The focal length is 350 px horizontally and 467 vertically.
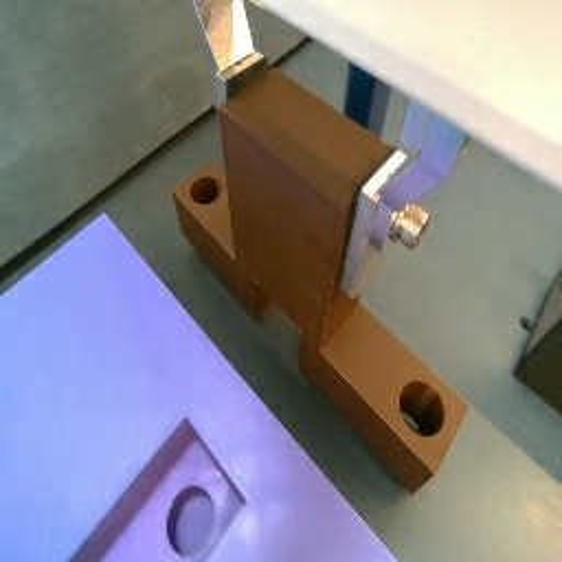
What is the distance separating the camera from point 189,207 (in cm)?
22.7

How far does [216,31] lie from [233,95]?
1.9 centimetres

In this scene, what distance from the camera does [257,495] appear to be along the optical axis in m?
0.119

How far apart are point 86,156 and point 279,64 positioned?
0.658ft

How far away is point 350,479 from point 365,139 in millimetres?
122

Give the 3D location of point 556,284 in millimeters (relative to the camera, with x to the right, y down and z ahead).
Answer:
(175, 0, 211)

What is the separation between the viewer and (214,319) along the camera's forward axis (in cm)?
21.6

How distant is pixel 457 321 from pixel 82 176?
26.9cm

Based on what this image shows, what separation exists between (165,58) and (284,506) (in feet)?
0.897

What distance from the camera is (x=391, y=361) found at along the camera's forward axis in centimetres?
17.7

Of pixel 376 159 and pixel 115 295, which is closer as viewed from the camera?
pixel 376 159

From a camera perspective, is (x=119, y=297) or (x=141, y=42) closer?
(x=119, y=297)

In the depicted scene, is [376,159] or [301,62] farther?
[301,62]

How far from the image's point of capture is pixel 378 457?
0.175 m

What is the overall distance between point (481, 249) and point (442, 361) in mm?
79

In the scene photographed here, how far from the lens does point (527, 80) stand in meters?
0.056

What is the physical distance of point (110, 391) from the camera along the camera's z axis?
13.7 cm

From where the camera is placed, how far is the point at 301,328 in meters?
0.182

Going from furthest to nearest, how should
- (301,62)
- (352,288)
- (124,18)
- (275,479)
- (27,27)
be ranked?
(301,62) > (124,18) > (27,27) > (352,288) > (275,479)

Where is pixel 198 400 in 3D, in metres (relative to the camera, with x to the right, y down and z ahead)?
(-0.030, 0.034, 0.134)

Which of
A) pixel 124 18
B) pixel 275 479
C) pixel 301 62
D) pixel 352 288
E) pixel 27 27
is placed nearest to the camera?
pixel 275 479

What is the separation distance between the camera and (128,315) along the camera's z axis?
153 millimetres

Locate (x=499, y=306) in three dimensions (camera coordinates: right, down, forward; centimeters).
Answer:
(14.2, 1.1, 21.5)
